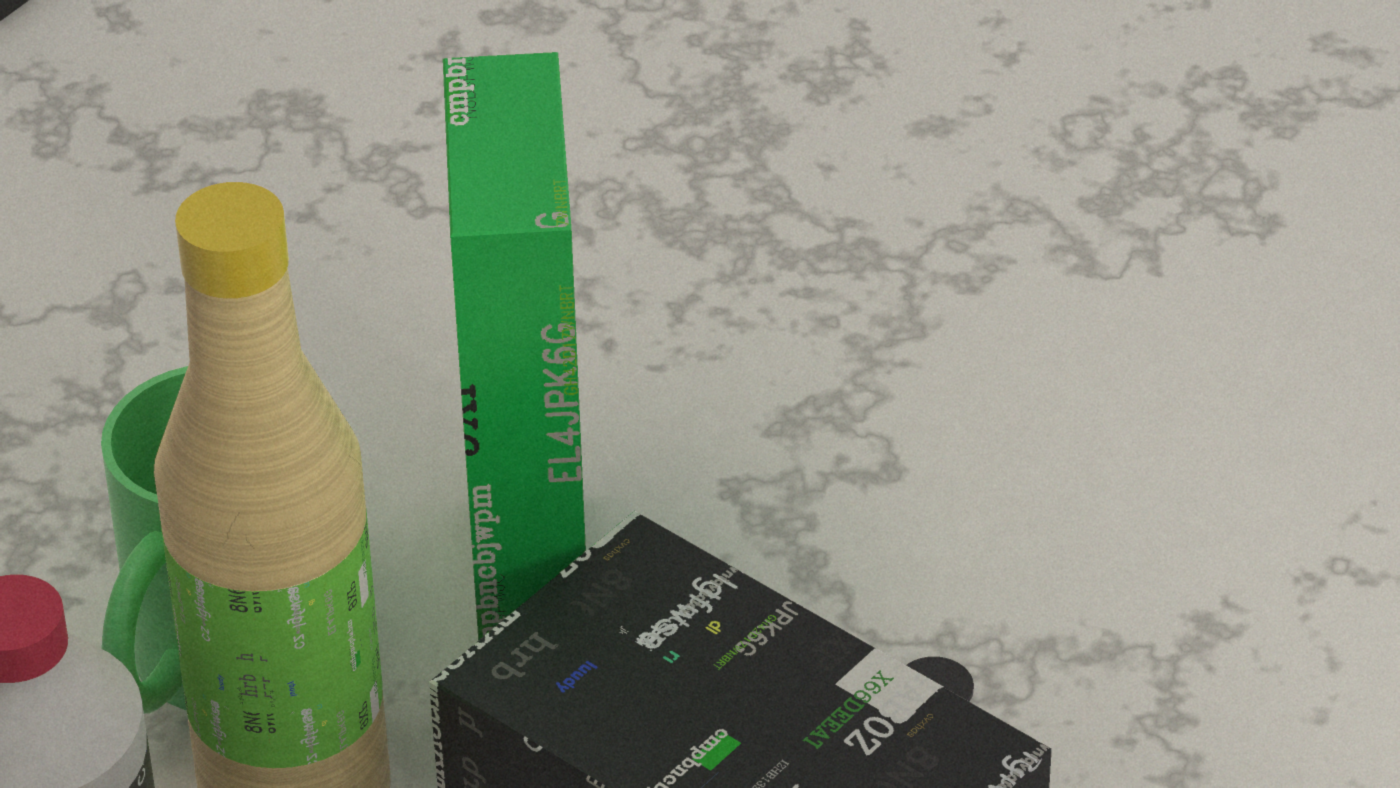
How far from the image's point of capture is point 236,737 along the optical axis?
4.215 ft

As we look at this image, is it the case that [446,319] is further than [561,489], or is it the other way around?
[446,319]

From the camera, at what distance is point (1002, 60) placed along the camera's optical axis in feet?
5.27

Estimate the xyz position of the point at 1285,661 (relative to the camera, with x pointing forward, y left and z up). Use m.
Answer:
(1.373, -0.187, -0.086)

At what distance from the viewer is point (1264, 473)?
1438 mm

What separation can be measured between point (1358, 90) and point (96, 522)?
0.50 metres

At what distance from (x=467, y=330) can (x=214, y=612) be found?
112 mm

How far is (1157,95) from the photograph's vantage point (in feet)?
5.21

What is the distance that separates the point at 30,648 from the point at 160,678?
0.15 meters

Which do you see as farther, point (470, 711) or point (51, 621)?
point (470, 711)

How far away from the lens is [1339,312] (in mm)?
1497

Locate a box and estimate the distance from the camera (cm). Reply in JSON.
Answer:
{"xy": [514, 323], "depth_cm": 127.2}

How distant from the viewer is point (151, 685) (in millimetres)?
1331

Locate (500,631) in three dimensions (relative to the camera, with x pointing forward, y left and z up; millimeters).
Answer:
(1305, 61, -72)

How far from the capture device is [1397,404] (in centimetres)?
146.2

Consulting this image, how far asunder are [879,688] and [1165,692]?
0.402 ft

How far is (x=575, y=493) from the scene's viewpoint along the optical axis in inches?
51.97
